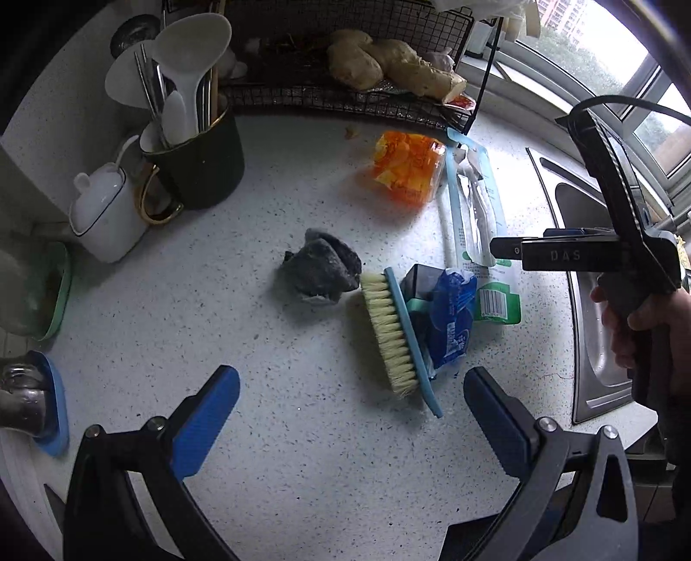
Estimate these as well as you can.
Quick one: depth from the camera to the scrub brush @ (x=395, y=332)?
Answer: 178 millimetres
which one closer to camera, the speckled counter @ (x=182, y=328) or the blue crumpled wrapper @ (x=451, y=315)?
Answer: the blue crumpled wrapper
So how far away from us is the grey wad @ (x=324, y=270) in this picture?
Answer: 180 millimetres
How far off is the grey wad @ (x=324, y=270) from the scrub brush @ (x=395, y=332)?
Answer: 65 millimetres
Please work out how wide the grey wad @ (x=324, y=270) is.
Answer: 50 millimetres
